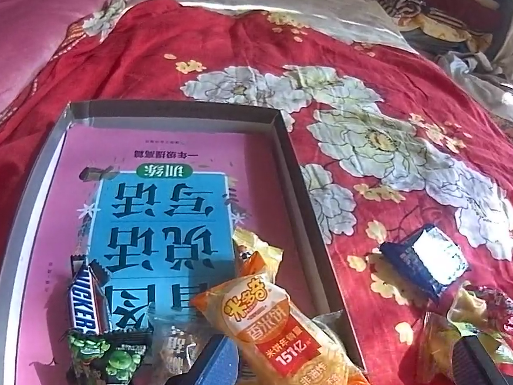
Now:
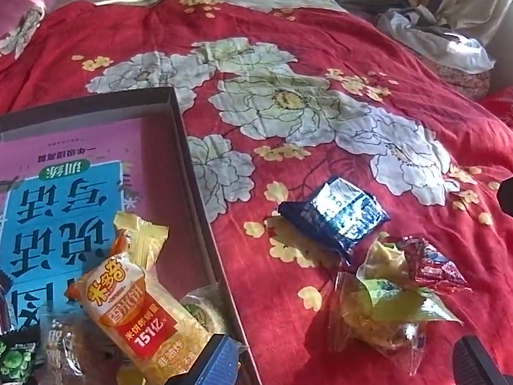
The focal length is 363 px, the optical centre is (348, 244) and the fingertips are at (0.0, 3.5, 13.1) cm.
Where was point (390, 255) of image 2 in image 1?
[474, 302]
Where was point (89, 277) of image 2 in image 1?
[227, 292]
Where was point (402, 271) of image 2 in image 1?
[483, 318]
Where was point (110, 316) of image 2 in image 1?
[250, 333]
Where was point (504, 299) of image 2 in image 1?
out of view
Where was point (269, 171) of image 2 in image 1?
[369, 210]
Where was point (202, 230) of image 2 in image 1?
[315, 258]
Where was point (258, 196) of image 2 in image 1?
[360, 232]
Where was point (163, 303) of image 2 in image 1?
[306, 326]
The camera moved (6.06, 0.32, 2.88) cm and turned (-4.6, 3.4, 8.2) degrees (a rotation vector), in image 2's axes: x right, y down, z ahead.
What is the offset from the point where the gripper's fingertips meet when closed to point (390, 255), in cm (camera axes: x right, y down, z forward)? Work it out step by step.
In image 1: (474, 302)
Lens distortion: too large to triangulate
Depth ≈ 26.6 cm
Right of the camera = (x − centre x) × depth ÷ focal length = (390 − 348) × 26.6 ÷ 363 = 3.1 cm
Down from the camera = (y − centre y) × depth ÷ focal length = (255 − 244) × 26.6 ÷ 363 = 0.8 cm
From the fingertips = (right, down, depth) − fingertips = (3.1, 0.8, 26.6) − (0.0, 3.5, 13.1) = (3.1, -2.7, 13.5) cm
Between the fingers? no
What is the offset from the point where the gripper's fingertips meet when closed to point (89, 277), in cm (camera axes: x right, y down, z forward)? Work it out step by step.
In image 1: (227, 292)
Lens distortion: too large to triangulate
Depth ≈ 14.8 cm
Right of the camera ≈ -13.0 cm
Down from the camera ≈ 1.7 cm
From the fingertips = (right, down, depth) − fingertips = (-13.0, 1.7, 14.8) − (0.0, 3.5, 13.1) = (-13.0, -1.8, 1.7) cm
Between the fingers? no
